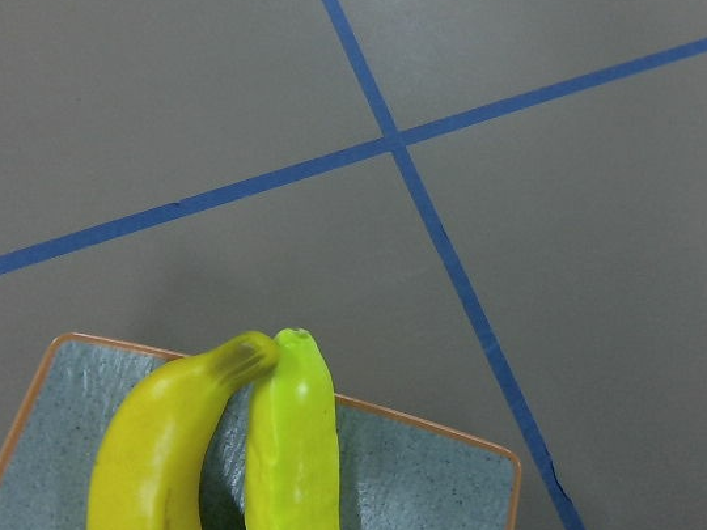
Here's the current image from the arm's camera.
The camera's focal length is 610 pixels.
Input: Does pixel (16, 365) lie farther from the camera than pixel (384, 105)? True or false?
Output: false
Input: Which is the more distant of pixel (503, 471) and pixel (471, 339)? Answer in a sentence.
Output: Pixel (471, 339), it's more distant.
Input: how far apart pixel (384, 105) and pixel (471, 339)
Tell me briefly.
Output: About 15.6 cm apart.
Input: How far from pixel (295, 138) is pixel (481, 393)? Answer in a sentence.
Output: They're about 18.6 cm apart.
